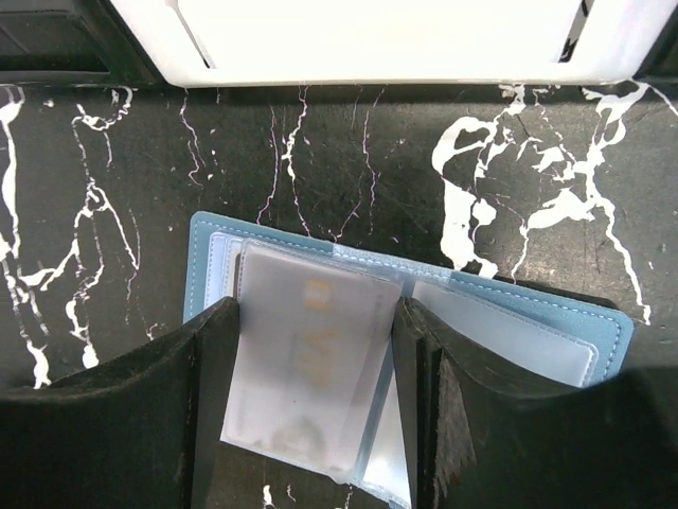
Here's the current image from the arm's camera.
Q: Find the distance between point column 241, row 16 and point column 290, row 483. Give it in millimetres. Use a full sentence.
A: From point column 241, row 16 to point column 290, row 483 it is 186 mm.
Q: I need to know: is the holder at column 199, row 264 nearer the camera than point column 522, row 170 is?
A: no
Q: how far between the grey card at column 307, row 371 and point column 406, row 20
Give it in millimetres. Use a full sentence.
A: Between the grey card at column 307, row 371 and point column 406, row 20, the distance is 118 mm.
Q: What is the distance between the camera and the grey card at column 307, row 371 (millimetres)? Use a full sentence.
A: From where the picture was taken, the grey card at column 307, row 371 is about 156 mm away.
Q: Please determine how far apart point column 47, row 82 and the holder at column 199, row 264 are. Give it in millimetres. Use a full sentence.
A: Between point column 47, row 82 and the holder at column 199, row 264, the distance is 78 mm.
Q: Could you work out the distance between point column 85, row 380 and point column 389, row 361 (millimetres)? Use a full sentence.
A: From point column 85, row 380 to point column 389, row 361 it is 100 mm.
